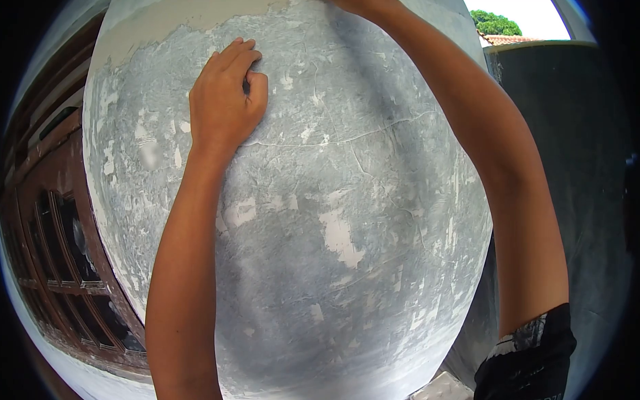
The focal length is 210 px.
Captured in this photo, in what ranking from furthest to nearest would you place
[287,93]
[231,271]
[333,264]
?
1. [333,264]
2. [231,271]
3. [287,93]

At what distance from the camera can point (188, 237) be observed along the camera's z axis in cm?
15.8

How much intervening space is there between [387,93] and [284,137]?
0.177 metres

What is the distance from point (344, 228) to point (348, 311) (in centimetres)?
17.5

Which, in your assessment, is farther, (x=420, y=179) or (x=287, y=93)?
(x=420, y=179)

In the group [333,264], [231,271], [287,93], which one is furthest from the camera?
[333,264]

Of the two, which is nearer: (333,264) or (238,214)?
(238,214)

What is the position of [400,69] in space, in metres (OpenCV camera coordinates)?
(0.136, -0.222, 0.285)

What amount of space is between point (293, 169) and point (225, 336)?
1.049 ft

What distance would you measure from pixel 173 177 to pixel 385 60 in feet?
1.191

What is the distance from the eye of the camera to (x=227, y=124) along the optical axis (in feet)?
0.636

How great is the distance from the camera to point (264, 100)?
20.6 cm

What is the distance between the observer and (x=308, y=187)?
286 millimetres

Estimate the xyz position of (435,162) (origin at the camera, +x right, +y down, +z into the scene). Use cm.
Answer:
(21.5, -7.1, 34.5)

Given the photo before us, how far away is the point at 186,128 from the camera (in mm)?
218

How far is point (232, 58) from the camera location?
17.7cm

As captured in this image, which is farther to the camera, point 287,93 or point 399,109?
point 399,109

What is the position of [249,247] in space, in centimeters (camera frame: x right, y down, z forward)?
(-9.9, 6.6, 27.9)

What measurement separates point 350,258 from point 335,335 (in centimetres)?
18.6

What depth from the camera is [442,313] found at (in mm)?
471

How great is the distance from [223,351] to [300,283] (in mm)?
229

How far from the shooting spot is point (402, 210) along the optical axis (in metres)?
0.342

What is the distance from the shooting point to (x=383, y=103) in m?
0.290
